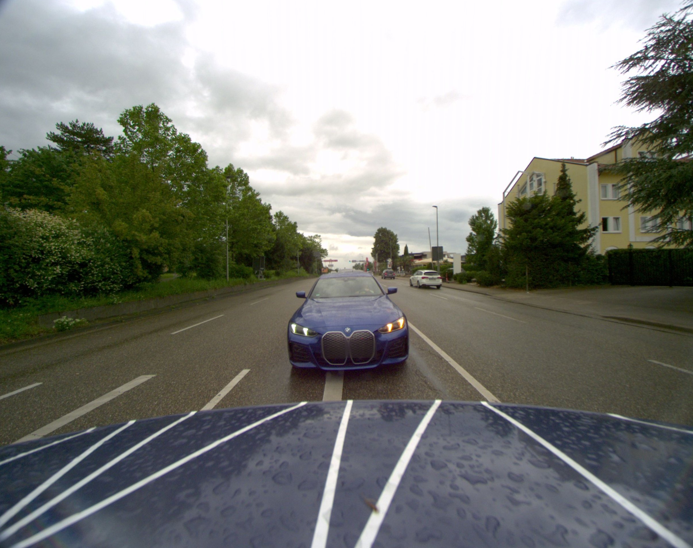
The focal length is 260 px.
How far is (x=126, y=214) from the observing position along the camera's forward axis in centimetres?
1275

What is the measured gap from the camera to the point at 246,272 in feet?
75.9

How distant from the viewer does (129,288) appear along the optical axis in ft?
41.7

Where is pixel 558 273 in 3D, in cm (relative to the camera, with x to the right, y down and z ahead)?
(1260, -5, 1527)

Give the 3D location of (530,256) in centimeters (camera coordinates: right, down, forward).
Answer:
(1079, -103, 1502)

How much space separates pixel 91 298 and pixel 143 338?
4893 mm

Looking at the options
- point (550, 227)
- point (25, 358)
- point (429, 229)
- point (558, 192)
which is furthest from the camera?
point (429, 229)

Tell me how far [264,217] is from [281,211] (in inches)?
739

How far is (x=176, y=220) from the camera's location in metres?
12.1

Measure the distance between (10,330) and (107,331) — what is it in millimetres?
1951

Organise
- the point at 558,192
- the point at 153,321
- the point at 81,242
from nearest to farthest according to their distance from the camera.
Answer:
the point at 81,242 → the point at 153,321 → the point at 558,192

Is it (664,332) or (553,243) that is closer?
(664,332)

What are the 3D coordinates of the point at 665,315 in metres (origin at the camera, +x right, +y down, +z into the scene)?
(10.04, 1.30, 8.04)

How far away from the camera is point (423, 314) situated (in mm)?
9233

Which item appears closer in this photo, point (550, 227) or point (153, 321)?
point (153, 321)

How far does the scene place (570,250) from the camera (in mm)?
15798

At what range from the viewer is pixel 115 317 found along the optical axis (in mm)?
9906

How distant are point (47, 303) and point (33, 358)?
3.25 meters

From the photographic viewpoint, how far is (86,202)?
10746 millimetres

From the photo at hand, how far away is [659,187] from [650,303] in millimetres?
4557

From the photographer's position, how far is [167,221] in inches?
503

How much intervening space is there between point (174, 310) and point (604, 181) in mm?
36324
